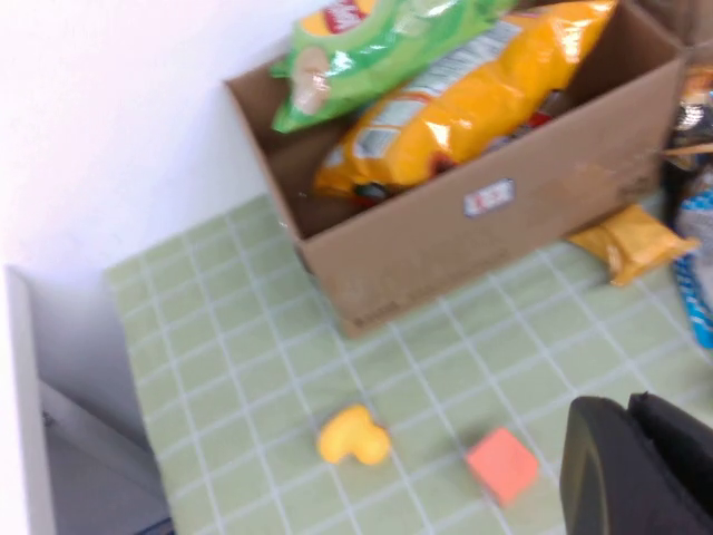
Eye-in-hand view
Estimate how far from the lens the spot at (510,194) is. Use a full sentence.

The spot at (510,194) sits 50.2 centimetres from the camera.

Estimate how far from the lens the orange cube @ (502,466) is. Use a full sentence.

The orange cube @ (502,466) sits 46.3 centimetres from the camera.

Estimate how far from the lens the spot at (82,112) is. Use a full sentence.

The spot at (82,112) sits 56.8 centimetres from the camera.

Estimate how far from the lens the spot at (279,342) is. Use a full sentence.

The spot at (279,342) sits 60.5 centimetres from the camera.

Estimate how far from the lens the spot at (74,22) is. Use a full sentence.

The spot at (74,22) sits 51.1 centimetres from the camera.

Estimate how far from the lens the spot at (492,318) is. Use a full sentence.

The spot at (492,318) sits 56.6 centimetres from the camera.

